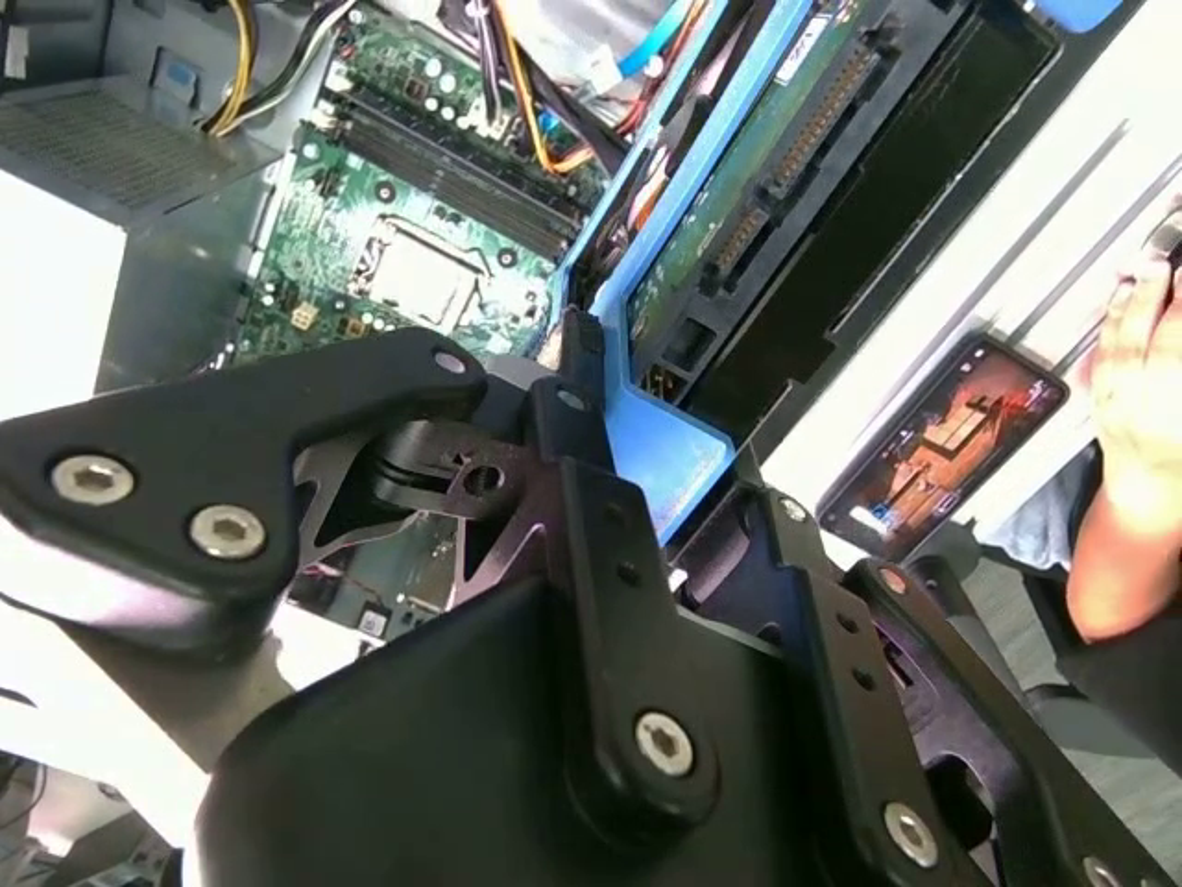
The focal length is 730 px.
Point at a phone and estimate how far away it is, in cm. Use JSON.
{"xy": [987, 398], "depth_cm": 45.5}
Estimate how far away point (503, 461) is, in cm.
10.7
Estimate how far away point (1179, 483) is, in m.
0.453
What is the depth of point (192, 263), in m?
0.351
